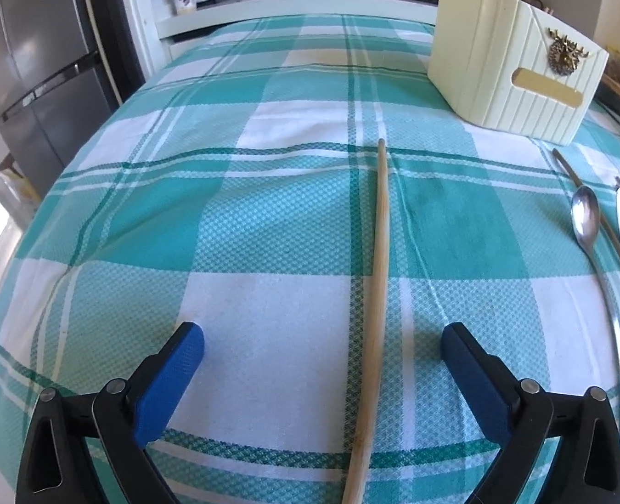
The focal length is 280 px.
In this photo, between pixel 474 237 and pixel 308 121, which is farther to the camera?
pixel 308 121

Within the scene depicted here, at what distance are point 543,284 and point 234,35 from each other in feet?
1.885

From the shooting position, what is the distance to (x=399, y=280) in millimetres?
122

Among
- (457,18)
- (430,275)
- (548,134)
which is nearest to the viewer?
(430,275)

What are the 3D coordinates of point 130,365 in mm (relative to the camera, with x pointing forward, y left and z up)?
(103, 82, -52)

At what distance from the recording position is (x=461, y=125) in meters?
0.195

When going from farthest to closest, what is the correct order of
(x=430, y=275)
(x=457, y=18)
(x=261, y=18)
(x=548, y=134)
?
(x=261, y=18) > (x=548, y=134) > (x=457, y=18) > (x=430, y=275)

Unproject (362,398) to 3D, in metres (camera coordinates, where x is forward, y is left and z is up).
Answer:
(0.095, -0.019, -0.055)

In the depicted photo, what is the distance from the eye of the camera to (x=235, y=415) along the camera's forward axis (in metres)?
0.093

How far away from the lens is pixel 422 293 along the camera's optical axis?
0.389 ft

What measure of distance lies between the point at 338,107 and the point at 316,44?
213 mm

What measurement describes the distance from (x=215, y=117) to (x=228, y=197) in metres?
0.104

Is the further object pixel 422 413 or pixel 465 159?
pixel 465 159

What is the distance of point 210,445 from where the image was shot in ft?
0.279

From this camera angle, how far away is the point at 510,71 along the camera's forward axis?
0.475 feet

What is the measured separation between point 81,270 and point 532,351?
0.809ft

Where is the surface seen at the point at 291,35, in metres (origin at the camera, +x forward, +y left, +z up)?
(0.366, 0.034, 0.354)

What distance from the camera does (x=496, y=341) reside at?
10.2 cm

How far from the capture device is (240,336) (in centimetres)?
11.1

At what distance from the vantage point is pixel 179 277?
127 millimetres

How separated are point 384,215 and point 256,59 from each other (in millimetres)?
293

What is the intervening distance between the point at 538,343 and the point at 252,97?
277 mm
